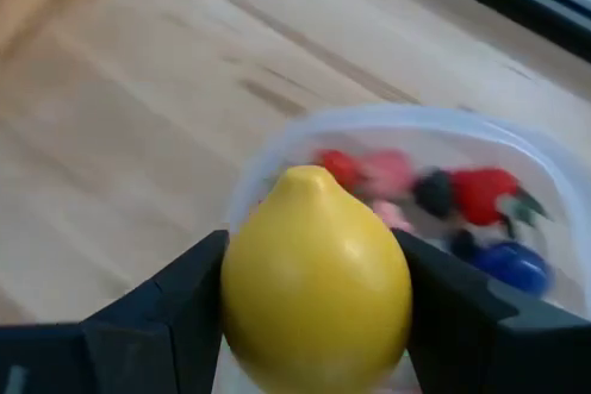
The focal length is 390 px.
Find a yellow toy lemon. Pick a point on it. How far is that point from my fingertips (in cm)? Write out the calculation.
Where the fingertips would meet: pixel (314, 249), depth ≈ 10.9 cm
Yellow toy lemon: pixel (317, 281), depth ≈ 7.3 cm
Ahead = object depth - fingertip depth = 7.3 - 10.9 = -3.6 cm
Right of the fingertips ≈ -0.3 cm
Down from the fingertips ≈ 0.0 cm
Total distance = √(ahead² + right² + down²) = √((-3.6)² + (-0.3)² + 0.0²) = 3.6 cm
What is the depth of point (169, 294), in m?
0.070
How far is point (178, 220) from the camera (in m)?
0.224
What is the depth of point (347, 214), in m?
0.080
